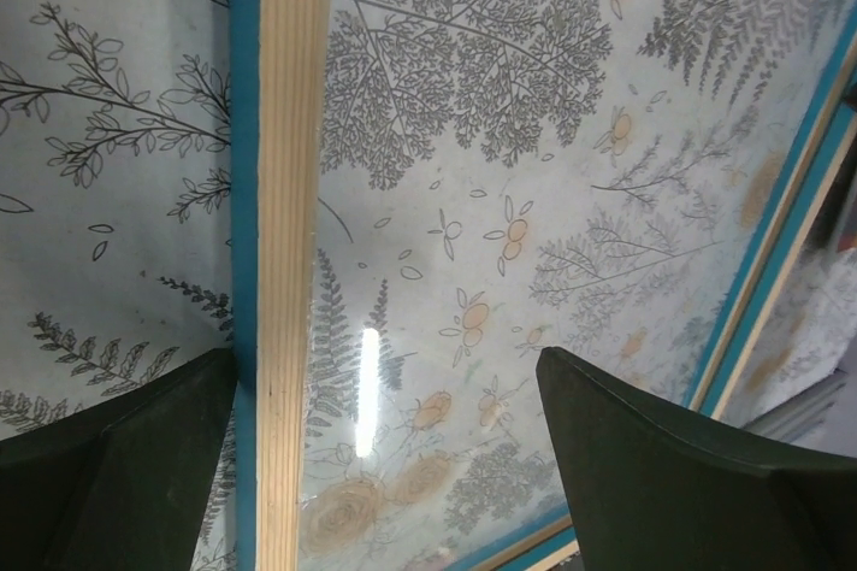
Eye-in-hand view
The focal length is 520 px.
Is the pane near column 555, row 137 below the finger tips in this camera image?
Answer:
No.
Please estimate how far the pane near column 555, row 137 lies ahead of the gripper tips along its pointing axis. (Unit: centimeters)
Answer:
The pane near column 555, row 137: 7.9 centimeters.
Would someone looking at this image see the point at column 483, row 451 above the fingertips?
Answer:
No.
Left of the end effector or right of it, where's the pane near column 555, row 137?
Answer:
Right for the pane near column 555, row 137.
